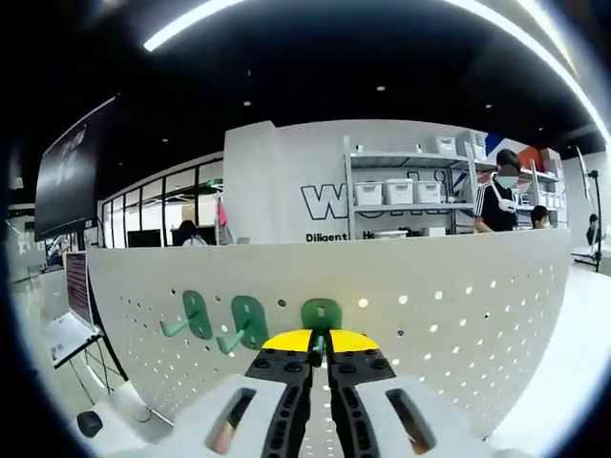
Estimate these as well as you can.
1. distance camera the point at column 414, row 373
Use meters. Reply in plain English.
From the viewpoint of this photo, the point at column 414, row 373 is 0.115 m away.
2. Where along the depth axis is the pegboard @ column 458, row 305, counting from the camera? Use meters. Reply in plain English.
From where the picture was taken, the pegboard @ column 458, row 305 is about 0.108 m away.
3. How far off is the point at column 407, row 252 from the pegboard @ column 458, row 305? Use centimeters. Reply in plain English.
From the pegboard @ column 458, row 305 to the point at column 407, row 252 it is 5.9 cm.
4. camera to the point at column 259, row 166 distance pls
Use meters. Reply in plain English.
The z-distance from the camera to the point at column 259, row 166 is 2.562 m.
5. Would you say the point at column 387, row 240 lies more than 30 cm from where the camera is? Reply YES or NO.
NO
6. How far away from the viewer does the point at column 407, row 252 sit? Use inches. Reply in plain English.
Relative to the camera, the point at column 407, row 252 sits at a depth of 4.4 in.
